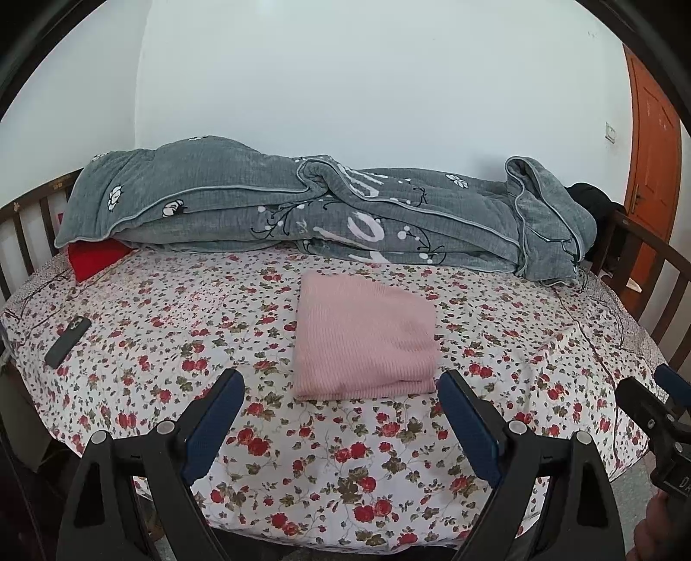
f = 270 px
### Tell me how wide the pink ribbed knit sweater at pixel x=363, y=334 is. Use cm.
I'd estimate 18.5 centimeters.

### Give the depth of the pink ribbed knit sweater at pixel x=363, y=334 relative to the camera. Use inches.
Roughly 13.4 inches from the viewpoint.

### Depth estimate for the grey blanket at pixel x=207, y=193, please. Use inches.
Its depth is about 22.1 inches.

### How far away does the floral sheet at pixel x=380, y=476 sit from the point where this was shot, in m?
Roughly 0.241 meters.

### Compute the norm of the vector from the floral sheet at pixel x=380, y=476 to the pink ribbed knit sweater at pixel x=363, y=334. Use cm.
Around 17.9 centimeters.

